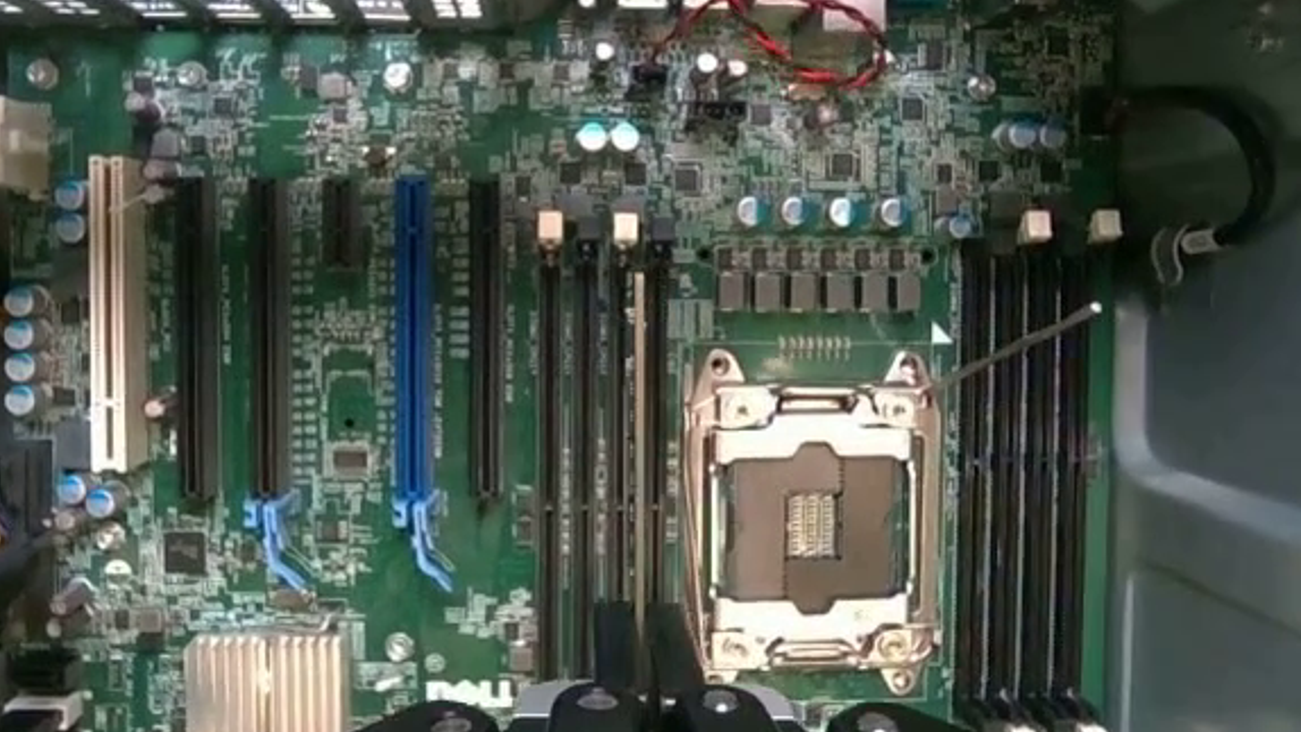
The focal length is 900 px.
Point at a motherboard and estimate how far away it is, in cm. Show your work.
Location: (427, 343)
Endpoints: (20, 430), (1107, 380)
Size in the image = sqrt((1107 - 20)**2 + (430 - 380)**2) = 1088 px
Real size ~ 32.0 cm
Distance = focal length * real size / size in the image = 900 * 32.0 / 1088 = 26.5 cm
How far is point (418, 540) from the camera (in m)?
0.24
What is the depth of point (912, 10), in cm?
26.1
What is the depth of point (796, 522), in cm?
26.3
